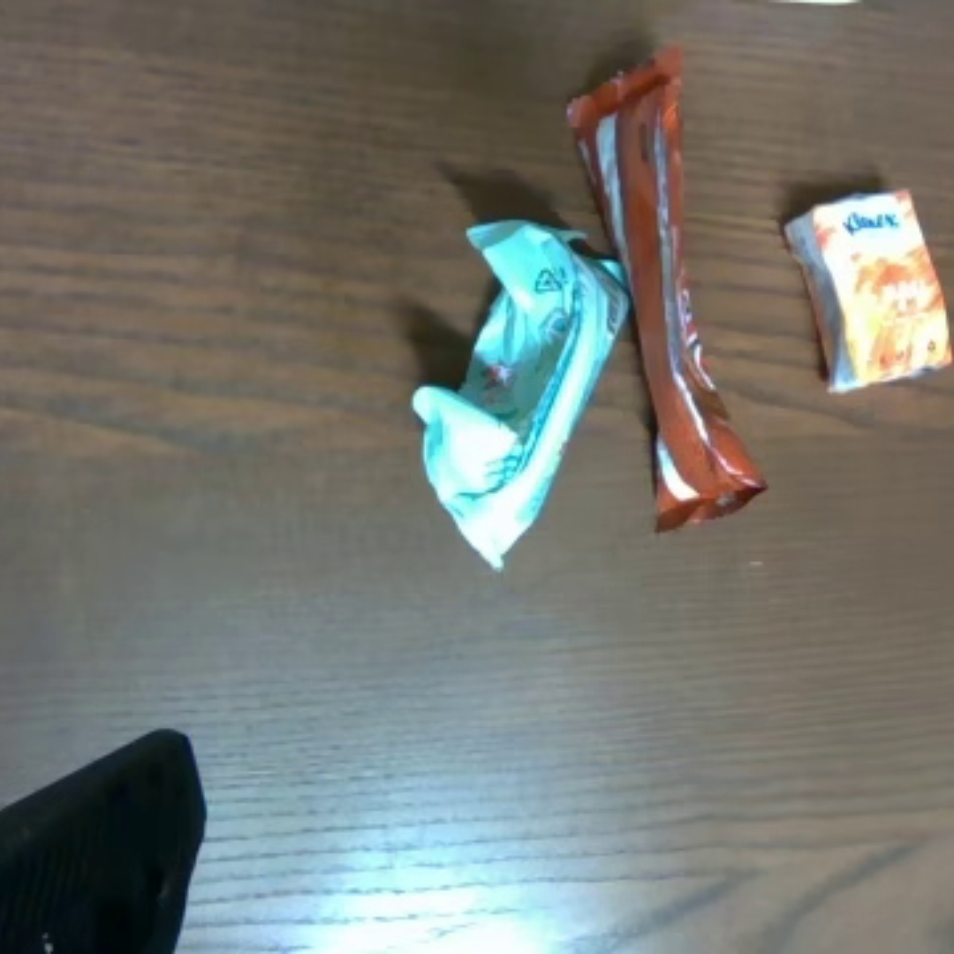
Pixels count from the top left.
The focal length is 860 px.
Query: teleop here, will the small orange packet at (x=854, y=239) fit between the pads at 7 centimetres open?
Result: Yes
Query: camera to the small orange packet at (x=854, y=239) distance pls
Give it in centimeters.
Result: Approximately 33.6 centimetres
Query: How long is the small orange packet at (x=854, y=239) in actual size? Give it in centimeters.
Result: Approximately 7.2 centimetres
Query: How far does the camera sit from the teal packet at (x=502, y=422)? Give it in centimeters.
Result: Approximately 28.1 centimetres
